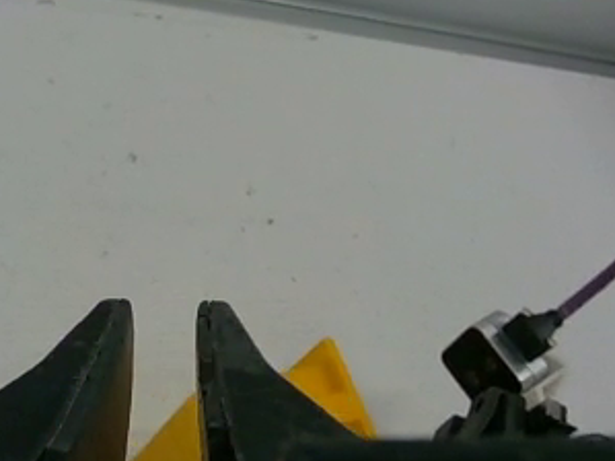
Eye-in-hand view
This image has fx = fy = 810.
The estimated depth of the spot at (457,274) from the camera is 59 centimetres.
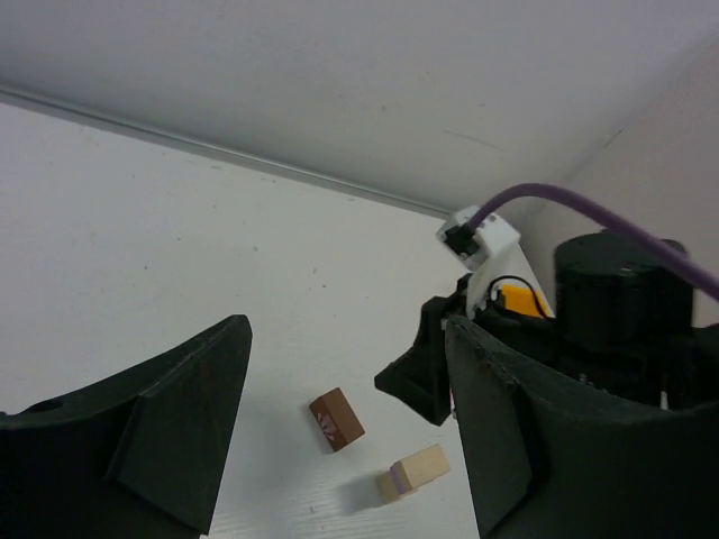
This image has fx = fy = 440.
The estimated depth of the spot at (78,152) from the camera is 51 centimetres.
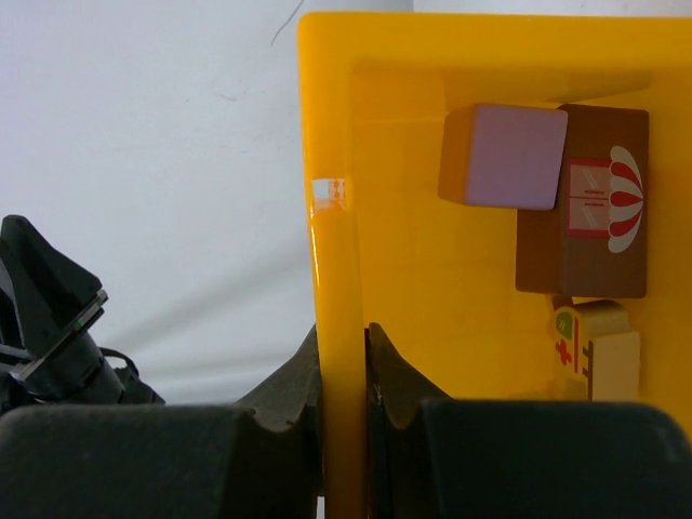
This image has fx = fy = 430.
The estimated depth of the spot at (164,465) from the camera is 3 centimetres.
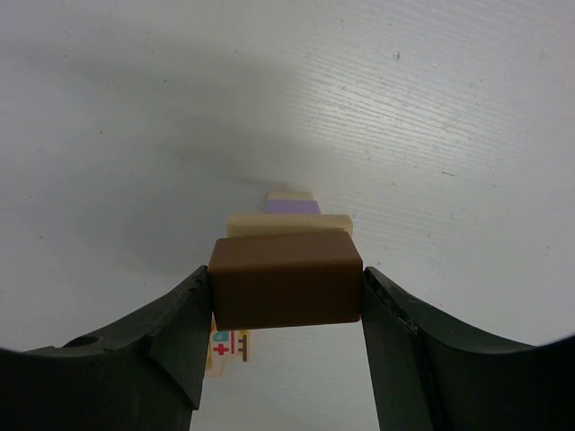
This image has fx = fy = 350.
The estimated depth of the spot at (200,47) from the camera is 21 centimetres.
